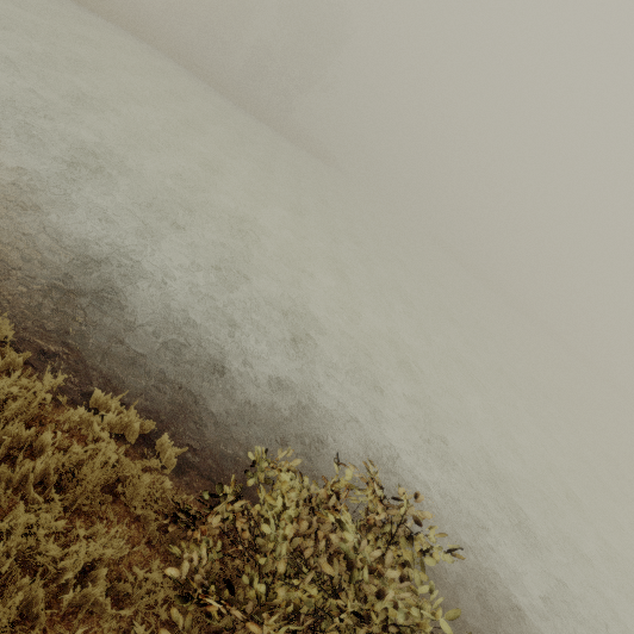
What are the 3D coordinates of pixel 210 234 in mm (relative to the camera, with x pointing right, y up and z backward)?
(-3316, 2582, -11460)

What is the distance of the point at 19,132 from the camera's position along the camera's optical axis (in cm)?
865

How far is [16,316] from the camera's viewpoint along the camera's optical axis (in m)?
5.15

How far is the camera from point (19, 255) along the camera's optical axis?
19.6 feet

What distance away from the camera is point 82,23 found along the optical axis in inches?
848

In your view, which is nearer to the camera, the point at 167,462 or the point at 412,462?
the point at 167,462

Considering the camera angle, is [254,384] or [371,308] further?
[371,308]

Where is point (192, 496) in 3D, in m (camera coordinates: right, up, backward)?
(-1.52, -2.16, -4.67)

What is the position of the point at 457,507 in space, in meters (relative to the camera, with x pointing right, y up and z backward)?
(3.10, -4.22, -9.04)

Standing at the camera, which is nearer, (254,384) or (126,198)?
(254,384)

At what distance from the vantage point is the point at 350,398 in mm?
9536

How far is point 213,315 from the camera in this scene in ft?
27.5

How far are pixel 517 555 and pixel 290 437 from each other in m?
6.30

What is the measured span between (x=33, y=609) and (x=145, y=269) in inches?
237

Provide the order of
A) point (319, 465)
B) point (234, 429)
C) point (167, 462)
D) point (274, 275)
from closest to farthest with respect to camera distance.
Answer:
1. point (167, 462)
2. point (234, 429)
3. point (319, 465)
4. point (274, 275)

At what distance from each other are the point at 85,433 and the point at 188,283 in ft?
15.2

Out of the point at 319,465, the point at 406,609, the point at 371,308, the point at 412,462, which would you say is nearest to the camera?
the point at 406,609

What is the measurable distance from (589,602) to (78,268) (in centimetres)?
1352

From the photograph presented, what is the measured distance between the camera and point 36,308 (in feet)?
17.9
